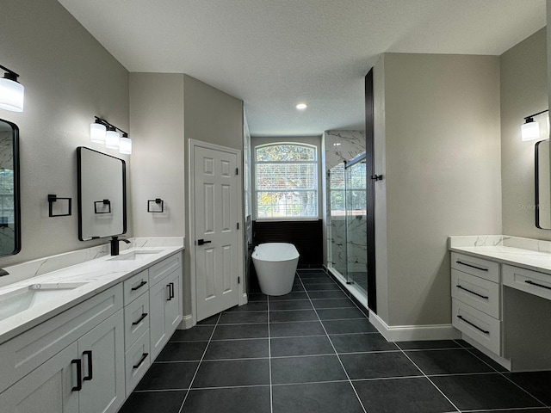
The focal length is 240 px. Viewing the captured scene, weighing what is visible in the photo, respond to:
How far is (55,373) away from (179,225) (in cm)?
165

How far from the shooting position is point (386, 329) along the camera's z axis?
2.26 meters

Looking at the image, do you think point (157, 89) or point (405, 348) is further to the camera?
point (157, 89)

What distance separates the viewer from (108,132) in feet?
6.68

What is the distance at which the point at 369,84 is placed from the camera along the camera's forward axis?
2559 mm

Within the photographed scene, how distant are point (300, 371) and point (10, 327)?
67.7 inches

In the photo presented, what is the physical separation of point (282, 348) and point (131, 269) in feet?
4.71

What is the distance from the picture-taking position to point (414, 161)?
7.37 ft

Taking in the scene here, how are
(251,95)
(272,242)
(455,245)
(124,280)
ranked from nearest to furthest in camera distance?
(124,280) → (455,245) → (251,95) → (272,242)

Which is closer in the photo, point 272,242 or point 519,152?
point 519,152

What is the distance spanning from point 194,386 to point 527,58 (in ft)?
12.3

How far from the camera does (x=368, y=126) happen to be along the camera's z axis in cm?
261

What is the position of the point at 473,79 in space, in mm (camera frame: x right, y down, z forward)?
(1882, -1210, 2281)

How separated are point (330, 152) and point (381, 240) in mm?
2622

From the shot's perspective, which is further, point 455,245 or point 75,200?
point 455,245

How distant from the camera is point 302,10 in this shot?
1.76 meters

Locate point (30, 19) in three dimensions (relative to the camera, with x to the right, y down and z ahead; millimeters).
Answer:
(-1500, -1147, 1467)

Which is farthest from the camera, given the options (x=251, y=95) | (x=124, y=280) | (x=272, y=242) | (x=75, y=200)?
(x=272, y=242)

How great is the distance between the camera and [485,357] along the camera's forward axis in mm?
1979

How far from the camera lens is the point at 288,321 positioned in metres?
2.64

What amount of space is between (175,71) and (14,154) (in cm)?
168

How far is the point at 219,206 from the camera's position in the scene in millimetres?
2877

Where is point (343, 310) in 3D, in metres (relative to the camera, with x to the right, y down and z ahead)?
(0.82, 1.25, 2.90)
